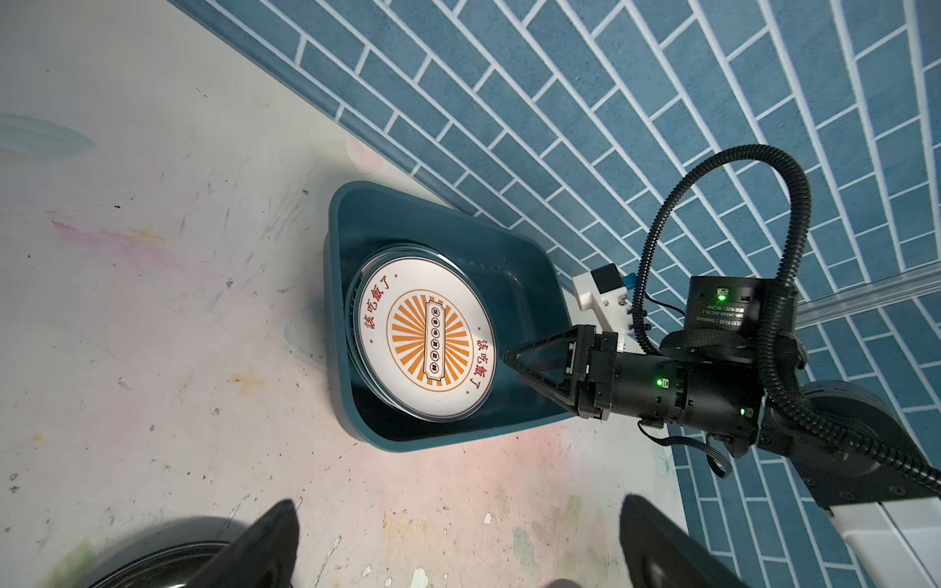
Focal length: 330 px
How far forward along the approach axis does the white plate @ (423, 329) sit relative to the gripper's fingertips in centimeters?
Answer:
Roughly 24.7 cm ahead of the tips.
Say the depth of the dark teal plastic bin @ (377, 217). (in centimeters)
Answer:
Somewhere near 37.4 cm.
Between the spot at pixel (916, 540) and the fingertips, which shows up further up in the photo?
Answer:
The fingertips are further up in the photo.
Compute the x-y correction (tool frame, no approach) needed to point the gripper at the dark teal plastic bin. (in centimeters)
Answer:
I'd say 8.7 cm to the left and 1.9 cm up.
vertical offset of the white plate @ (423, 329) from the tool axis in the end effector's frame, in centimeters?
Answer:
The up/down offset of the white plate @ (423, 329) from the tool axis, in the gripper's own frame, is 7.6 cm down.
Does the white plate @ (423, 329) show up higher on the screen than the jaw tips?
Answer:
Yes.
